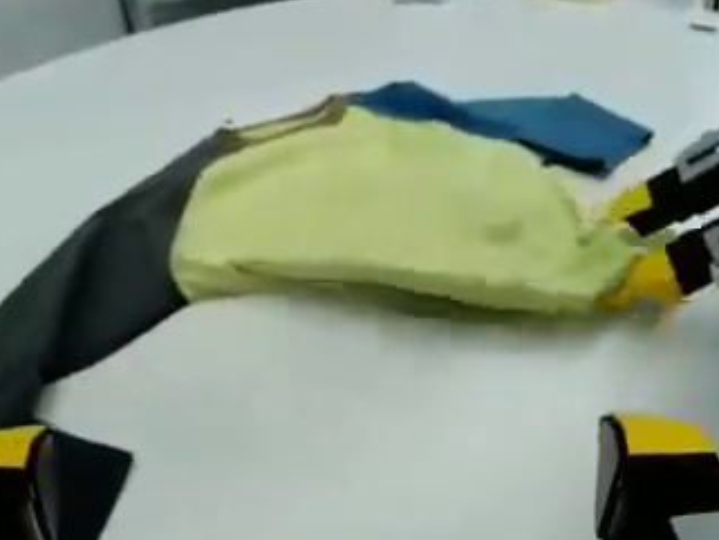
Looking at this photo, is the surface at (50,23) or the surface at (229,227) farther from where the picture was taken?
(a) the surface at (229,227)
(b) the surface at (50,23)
b

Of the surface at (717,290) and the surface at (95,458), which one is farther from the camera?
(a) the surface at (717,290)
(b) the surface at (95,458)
a

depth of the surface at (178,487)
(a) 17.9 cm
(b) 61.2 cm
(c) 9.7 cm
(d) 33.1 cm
a

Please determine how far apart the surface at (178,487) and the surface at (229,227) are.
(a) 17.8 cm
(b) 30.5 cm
a

